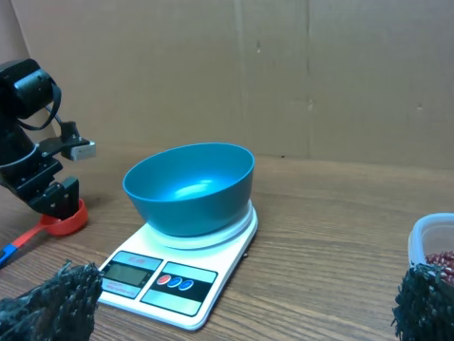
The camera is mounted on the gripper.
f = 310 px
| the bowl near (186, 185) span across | 14 cm |
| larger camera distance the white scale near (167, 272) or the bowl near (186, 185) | The bowl |
